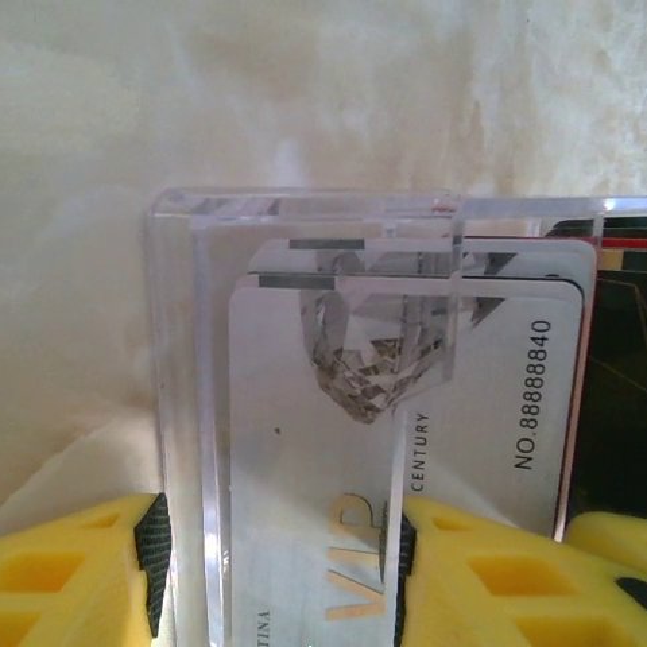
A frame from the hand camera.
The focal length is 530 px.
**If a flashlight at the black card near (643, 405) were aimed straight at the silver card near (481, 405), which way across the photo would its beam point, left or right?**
left

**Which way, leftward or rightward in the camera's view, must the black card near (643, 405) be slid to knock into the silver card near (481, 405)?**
leftward

